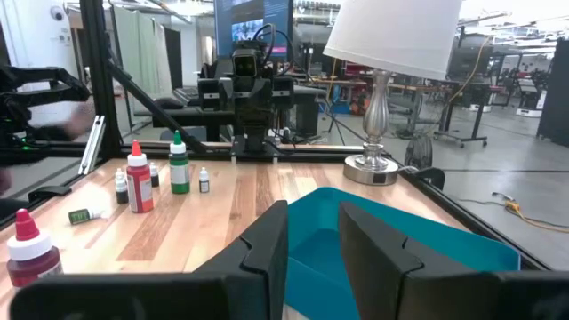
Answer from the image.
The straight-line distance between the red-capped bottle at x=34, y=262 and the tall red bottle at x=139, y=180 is 23.0 centimeters.
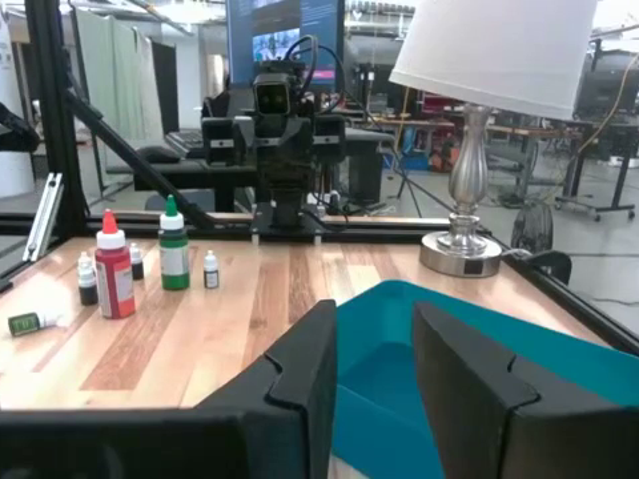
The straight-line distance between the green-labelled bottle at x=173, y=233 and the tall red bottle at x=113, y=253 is 8.7 centimeters.
